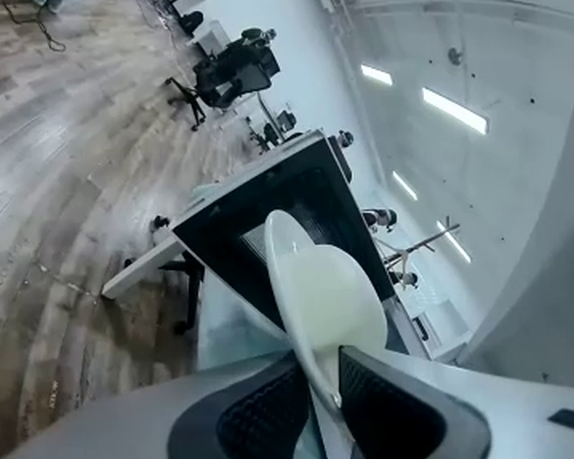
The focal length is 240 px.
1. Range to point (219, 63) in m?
about 2.19 meters
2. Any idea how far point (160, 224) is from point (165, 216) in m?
about 0.13 meters
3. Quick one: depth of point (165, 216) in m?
about 1.55 meters
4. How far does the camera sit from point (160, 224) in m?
about 1.43 meters
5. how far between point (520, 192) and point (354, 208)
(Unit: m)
about 3.79 meters
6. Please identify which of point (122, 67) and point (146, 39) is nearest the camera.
point (122, 67)
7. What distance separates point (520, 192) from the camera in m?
about 2.44 meters
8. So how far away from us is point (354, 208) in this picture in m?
about 0.34 meters
